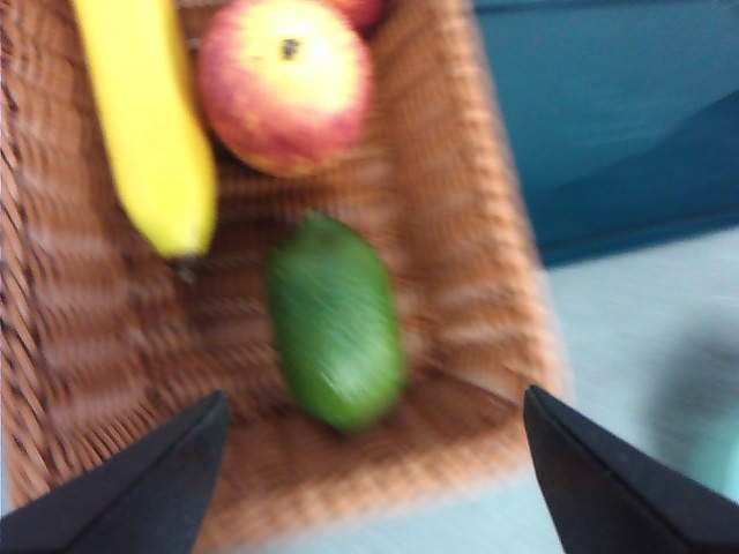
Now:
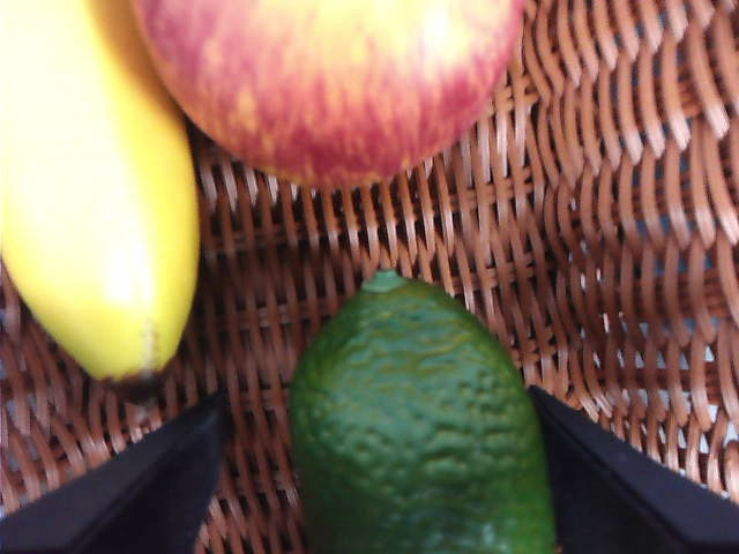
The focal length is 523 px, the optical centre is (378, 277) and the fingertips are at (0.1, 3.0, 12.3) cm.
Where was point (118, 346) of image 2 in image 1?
[179, 238]
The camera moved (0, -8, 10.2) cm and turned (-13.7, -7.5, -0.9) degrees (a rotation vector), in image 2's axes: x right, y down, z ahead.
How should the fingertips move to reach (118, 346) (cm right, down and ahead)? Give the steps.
Same point in image 1: (179, 238)
Lens distortion: small
Corrected for the turn = (179, 238) rotated by (13.7, 7.5, 0.9) degrees = (249, 109)
Parallax in y = 109 - 346 = -237 px
Pixels from centre = 109 - 277 = -168 px
Depth = (focal length * move down - pixels from centre * move ahead) / parallax = (523 * (-8) - (-168) * 10.2) / (-237) = (-4184 - (-1713.6)) / (-237) = -2470.4 / (-237) = 10.4 cm
Right of the camera = (x - centre x) * depth / focal length = (118 - 378) * 10.4 / 523 = -5.2 cm
Down from the camera = (y - centre y) * depth / focal length = (346 - 277) * 10.4 / 523 = 1.4 cm
Offset = (right, down, depth) - fingertips = (-5.2, 1.4, 10.4) - (0.1, 3.0, 12.3) = (-5.3, -1.6, -1.9) cm
Between the fingers? no
